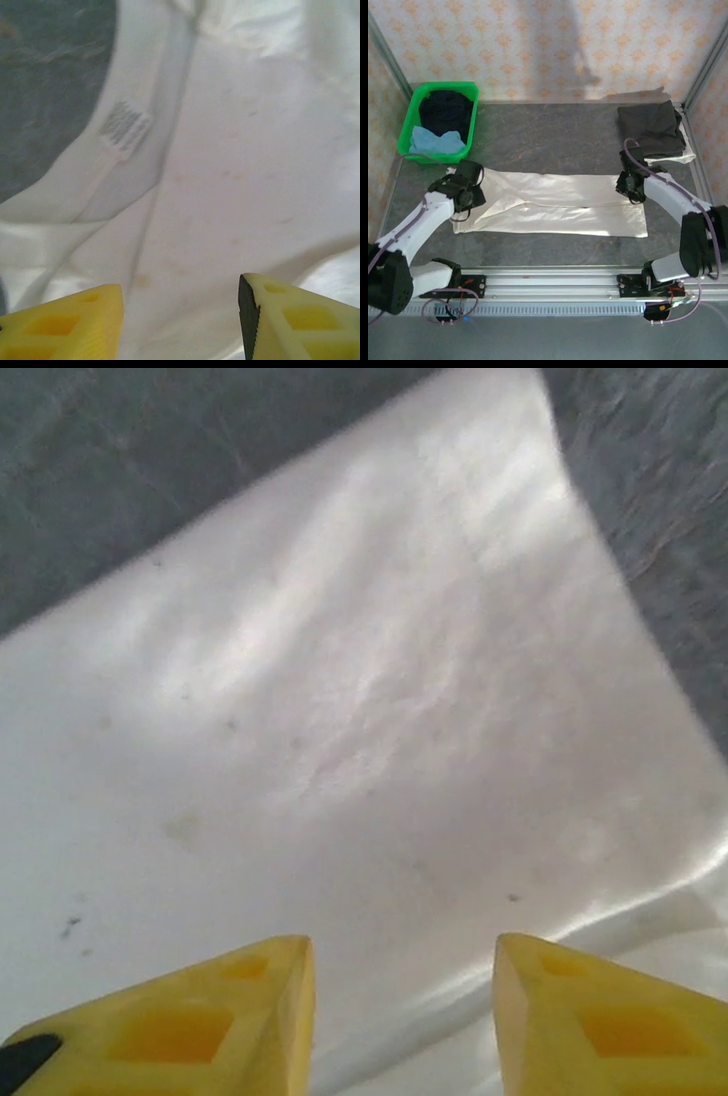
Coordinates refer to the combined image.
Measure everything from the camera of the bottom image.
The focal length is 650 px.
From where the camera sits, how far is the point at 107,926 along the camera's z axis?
0.16 meters

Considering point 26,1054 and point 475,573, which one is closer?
point 26,1054

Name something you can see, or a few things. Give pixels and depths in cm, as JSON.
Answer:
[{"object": "off-white t-shirt", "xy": [367, 709], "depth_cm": 14.4}]

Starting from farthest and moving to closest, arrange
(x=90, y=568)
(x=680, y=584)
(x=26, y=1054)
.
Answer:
(x=90, y=568)
(x=680, y=584)
(x=26, y=1054)

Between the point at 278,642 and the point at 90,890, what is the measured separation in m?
0.07

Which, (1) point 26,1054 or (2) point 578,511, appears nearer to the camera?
(1) point 26,1054

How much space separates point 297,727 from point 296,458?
0.06 meters

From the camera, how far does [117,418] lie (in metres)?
0.15

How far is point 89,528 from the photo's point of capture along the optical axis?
15.0 cm

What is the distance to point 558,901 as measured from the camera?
0.462 ft

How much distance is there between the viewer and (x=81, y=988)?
0.531ft

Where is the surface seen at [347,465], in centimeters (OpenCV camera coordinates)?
(-0.3, -5.8, 13.9)

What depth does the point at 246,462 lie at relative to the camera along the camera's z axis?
0.14 meters

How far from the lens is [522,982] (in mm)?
75

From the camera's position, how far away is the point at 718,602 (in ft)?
0.42

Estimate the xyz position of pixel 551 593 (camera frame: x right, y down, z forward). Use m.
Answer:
(0.040, -0.029, 0.135)

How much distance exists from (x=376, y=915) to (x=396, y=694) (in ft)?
0.17
